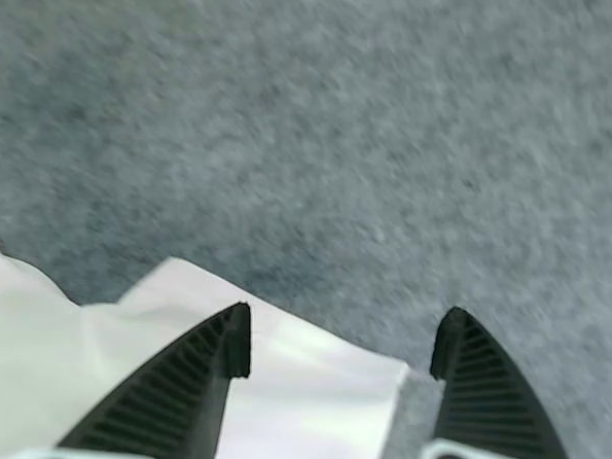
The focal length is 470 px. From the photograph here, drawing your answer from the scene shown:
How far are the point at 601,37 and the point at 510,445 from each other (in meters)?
0.193

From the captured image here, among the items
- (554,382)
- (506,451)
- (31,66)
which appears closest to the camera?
(506,451)

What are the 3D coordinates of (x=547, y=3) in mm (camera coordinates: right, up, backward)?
(106, 99, -207)

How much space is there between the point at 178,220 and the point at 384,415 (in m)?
0.120

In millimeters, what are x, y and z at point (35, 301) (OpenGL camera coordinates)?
(-116, -31, -198)

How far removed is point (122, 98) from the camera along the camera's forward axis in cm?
22.9

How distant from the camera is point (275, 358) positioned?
0.189 meters

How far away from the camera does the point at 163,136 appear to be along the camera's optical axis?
221 mm

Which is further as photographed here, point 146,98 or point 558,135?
point 146,98

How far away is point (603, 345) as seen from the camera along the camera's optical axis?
18.0 centimetres

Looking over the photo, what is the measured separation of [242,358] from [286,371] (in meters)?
0.073

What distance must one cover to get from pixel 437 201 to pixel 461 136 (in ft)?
0.099

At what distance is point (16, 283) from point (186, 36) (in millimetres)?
139

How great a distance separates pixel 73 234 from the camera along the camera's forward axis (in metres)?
0.215

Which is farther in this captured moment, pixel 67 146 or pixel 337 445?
pixel 67 146

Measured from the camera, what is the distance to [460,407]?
88mm

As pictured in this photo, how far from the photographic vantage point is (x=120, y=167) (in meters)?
0.220

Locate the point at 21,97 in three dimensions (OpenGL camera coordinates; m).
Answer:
(-0.146, 0.068, -0.236)

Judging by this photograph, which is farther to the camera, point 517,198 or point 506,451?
point 517,198

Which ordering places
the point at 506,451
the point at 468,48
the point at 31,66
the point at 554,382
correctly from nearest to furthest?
the point at 506,451 < the point at 554,382 < the point at 468,48 < the point at 31,66

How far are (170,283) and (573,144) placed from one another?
0.580 feet

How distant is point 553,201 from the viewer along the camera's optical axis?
0.191 m

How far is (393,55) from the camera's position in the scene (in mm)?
212
